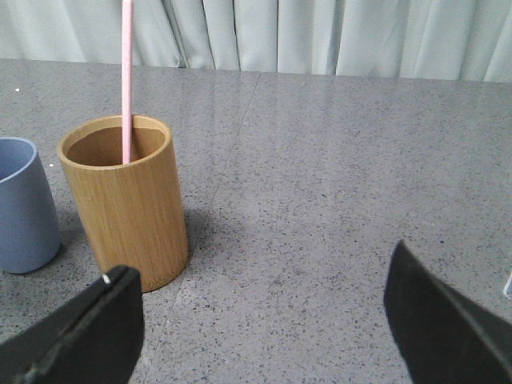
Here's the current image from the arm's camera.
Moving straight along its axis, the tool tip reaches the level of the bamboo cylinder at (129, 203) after 6 inches.
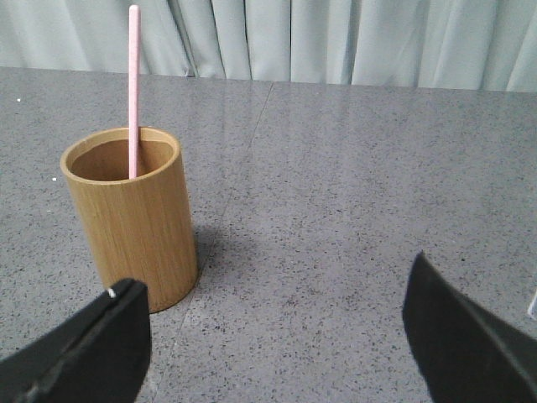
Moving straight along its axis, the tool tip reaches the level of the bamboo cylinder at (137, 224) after 6 inches.
